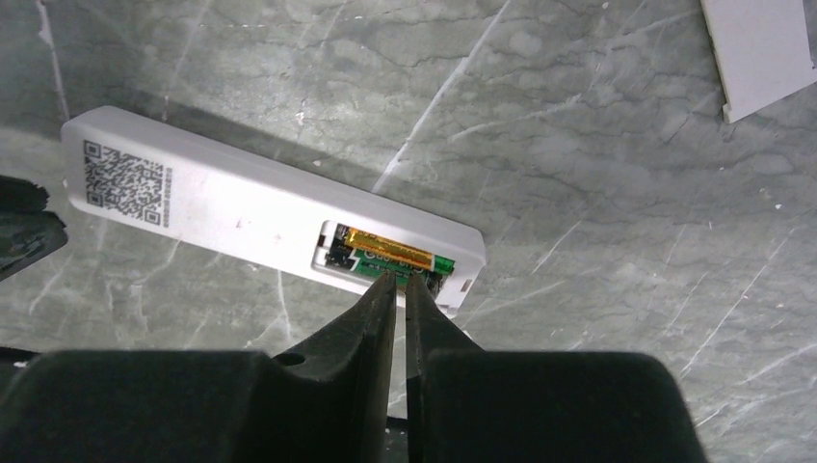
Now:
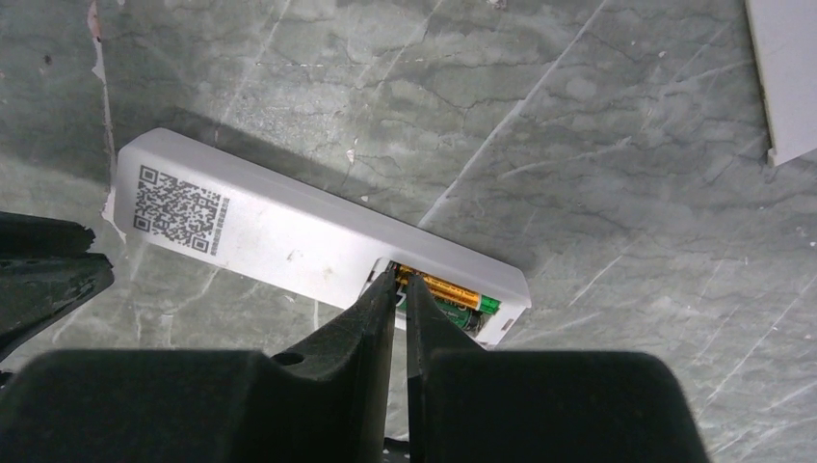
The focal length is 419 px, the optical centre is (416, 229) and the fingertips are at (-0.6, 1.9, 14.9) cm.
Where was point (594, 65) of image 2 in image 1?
[537, 18]
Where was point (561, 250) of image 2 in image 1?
[518, 215]
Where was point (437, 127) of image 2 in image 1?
[383, 88]
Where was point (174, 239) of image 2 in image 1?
[127, 213]
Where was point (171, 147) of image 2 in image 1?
[112, 121]
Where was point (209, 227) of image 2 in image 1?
[158, 198]
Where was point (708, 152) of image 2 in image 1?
[662, 109]
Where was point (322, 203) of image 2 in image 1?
[270, 170]
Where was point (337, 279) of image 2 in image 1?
[287, 245]
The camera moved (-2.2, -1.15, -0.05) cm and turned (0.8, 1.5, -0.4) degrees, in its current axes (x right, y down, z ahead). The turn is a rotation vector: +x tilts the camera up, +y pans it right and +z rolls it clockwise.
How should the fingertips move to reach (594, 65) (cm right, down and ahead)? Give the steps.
Same point in image 1: (537, 18)
Lens distortion: small
Corrected for the turn = (537, 18) rotated by (-0.8, -1.5, 0.4) degrees = (526, 28)
Shift in x = 526 − 594 = -68 px
Pixels from centre = 526 − 416 = 110 px
Depth = (focal length × move right − pixels from centre × move ahead) / shift = (419 × (-2.2) − 110 × (-0.05)) / (-68) = (-921.8 − (-5.5)) / (-68) = -916.3 / (-68) = 13.5 cm
Right of the camera = (x − centre x) × depth / focal length = (594 − 416) × 13.5 / 419 = 5.7 cm
Down from the camera = (y − centre y) × depth / focal length = (65 − 229) × 13.5 / 419 = -5.3 cm
Offset = (right, down, depth) − fingertips = (5.7, -5.3, 13.5) − (-0.6, 1.9, 14.9) = (6.3, -7.2, -1.4) cm
Between the fingers? no
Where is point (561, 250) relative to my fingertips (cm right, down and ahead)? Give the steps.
Same point in image 1: (518, 215)
Lens distortion: small
Corrected for the turn = (518, 215) rotated by (-0.8, -1.5, 0.4) degrees = (506, 222)
Shift in x = 506 − 561 = -55 px
Pixels from centre = 506 − 416 = 90 px
Depth = (focal length × move right − pixels from centre × move ahead) / shift = (419 × (-2.2) − 90 × (-0.05)) / (-55) = (-921.8 − (-4.5)) / (-55) = -917.3 / (-55) = 16.7 cm
Right of the camera = (x − centre x) × depth / focal length = (561 − 416) × 16.7 / 419 = 5.8 cm
Down from the camera = (y − centre y) × depth / focal length = (250 − 229) × 16.7 / 419 = 0.8 cm
Offset = (right, down, depth) − fingertips = (5.8, 0.8, 16.7) − (-0.6, 1.9, 14.9) = (6.4, -1.1, 1.8) cm
Between the fingers? no
